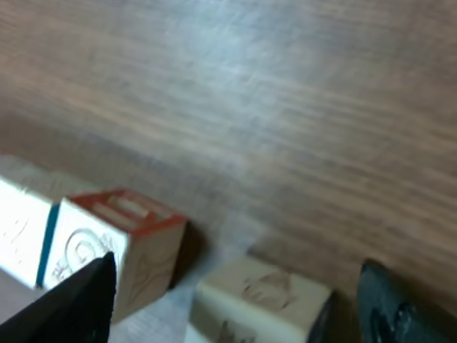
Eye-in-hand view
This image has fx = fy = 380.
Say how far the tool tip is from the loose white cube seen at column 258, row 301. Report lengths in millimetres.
8mm

